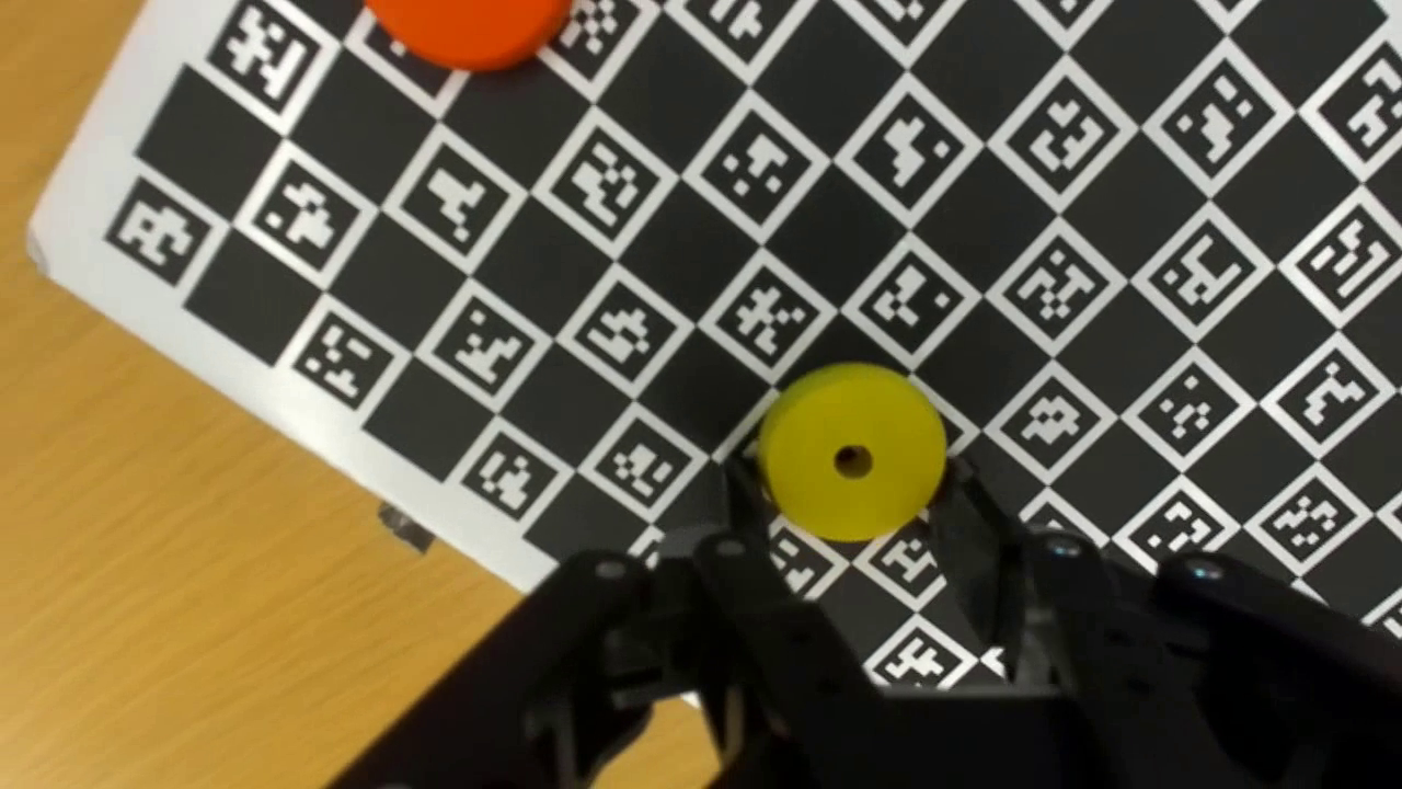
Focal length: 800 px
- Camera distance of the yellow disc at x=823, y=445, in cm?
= 15.7
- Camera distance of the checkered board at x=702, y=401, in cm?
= 16.3
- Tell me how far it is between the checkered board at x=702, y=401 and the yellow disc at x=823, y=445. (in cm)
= 2.6
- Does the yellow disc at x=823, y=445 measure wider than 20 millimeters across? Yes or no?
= yes
